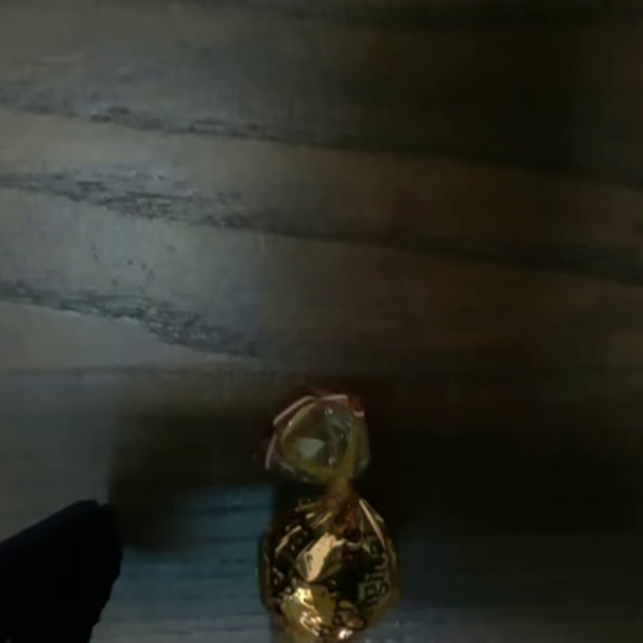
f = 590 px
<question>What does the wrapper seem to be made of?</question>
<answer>It seems to be made of shiny foil or metallic plastic film.</answer>
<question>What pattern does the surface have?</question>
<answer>Dark, wavy wood grain</answer>
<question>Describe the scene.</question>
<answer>A candy in a shiny gold wrapper with a twisted end lies on a dark, wood-grained surface. The lighting is dim, and a black shape pokes in at the lower left. The candy is partly cut off by the bottom edge of the photo.</answer>
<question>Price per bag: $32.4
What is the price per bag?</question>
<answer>$32.4</answer>
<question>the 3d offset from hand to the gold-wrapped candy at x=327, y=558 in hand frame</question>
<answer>I'd say 0.01 metres left, 0.00 metres down and 0.01 metres back.</answer>
